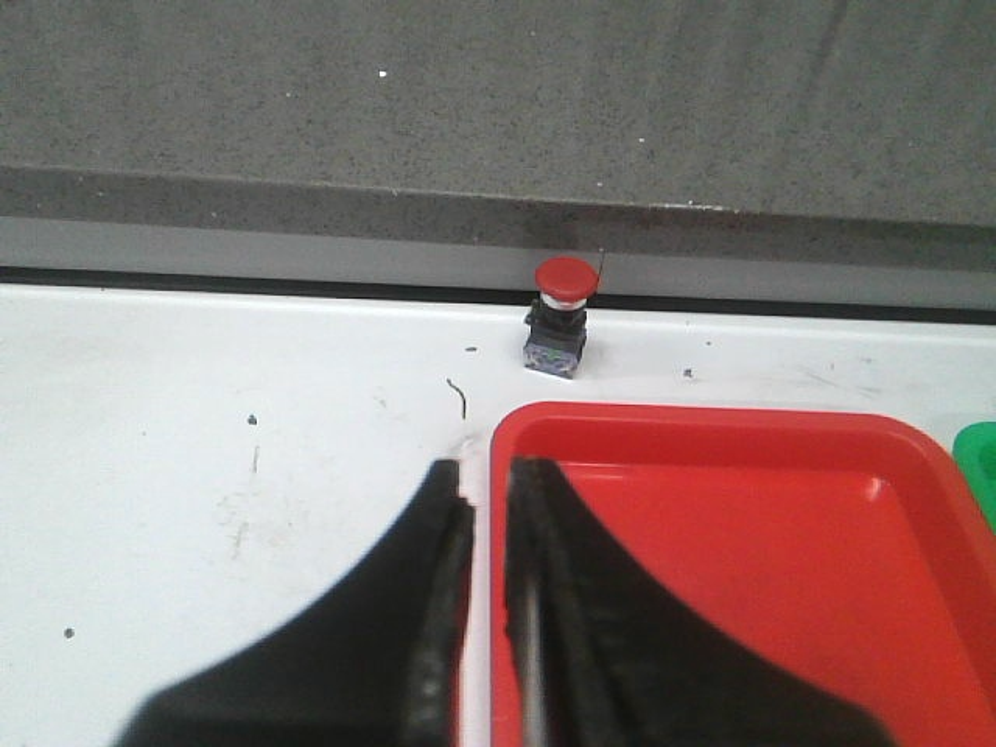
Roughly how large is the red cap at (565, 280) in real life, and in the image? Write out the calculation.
Physical span ≈ 3.8 cm
Edge pixels: (536, 280), (598, 280)
Span in pixels = 598 − 536 = 62 px
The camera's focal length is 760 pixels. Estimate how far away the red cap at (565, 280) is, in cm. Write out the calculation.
Depth = focal length × physical span ÷ span in pixels = 760 × 3.8 ÷ 62 = 46.6 cm
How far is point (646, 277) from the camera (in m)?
0.546
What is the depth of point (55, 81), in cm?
54.4
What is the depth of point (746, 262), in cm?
53.0
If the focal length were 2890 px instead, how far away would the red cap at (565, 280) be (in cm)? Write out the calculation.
Depth = focal length × physical span ÷ span in pixels = 2890 × 3.8 ÷ 62 = 177.1 cm
